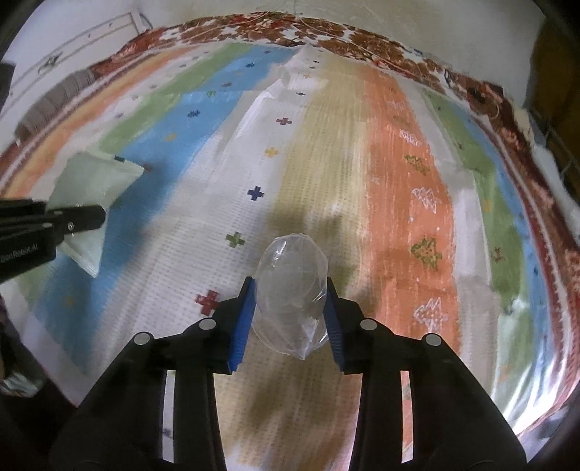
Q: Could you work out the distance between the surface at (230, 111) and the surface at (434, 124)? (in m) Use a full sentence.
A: The vector from the surface at (230, 111) to the surface at (434, 124) has a length of 0.399 m.
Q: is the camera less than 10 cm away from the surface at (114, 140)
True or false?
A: false
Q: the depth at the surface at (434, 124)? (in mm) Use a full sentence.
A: The camera is separated from the surface at (434, 124) by 352 mm.
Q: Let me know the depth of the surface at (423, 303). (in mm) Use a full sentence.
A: The z-distance from the camera to the surface at (423, 303) is 167 mm.
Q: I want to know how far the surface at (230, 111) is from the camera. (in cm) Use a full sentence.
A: The distance between the lens and the surface at (230, 111) is 28.2 cm.
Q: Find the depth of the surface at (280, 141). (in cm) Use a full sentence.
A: In camera coordinates, the surface at (280, 141) has a depth of 25.0 cm.
